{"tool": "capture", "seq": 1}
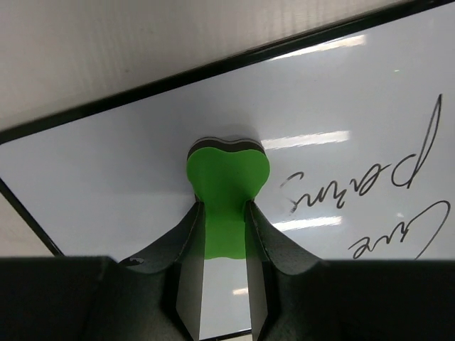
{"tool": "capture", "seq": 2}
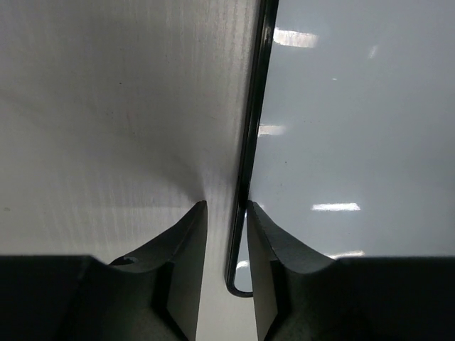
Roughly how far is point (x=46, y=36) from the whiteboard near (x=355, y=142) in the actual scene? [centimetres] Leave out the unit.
14.5

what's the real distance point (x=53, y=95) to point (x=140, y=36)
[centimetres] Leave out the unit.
4.1

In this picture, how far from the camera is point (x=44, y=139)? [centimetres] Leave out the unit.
11.7

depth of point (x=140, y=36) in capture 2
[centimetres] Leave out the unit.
10.3

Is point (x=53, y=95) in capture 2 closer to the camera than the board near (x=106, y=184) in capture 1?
Yes.

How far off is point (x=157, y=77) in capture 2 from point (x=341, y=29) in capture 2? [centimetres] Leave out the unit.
7.9

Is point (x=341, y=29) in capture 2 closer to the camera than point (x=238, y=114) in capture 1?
Yes.

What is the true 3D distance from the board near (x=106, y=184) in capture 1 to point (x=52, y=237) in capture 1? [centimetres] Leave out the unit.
5.8

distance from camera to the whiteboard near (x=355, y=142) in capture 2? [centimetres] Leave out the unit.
14.9

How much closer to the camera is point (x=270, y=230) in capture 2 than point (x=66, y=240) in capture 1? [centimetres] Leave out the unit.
8.0

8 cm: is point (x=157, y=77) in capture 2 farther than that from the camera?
Yes.

